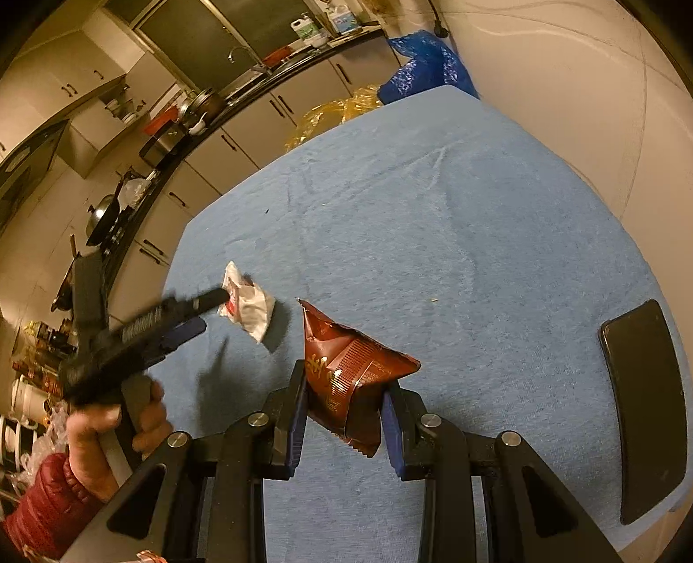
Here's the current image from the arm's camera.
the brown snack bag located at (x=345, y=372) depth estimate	0.094 m
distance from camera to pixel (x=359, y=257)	0.277 m
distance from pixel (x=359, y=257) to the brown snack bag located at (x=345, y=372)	0.192 m
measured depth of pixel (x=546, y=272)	0.179 m
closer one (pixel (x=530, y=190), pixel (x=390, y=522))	Pixel (x=390, y=522)
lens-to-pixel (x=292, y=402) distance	0.082 m
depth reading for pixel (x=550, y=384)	0.139 m
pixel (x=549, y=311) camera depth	0.164 m
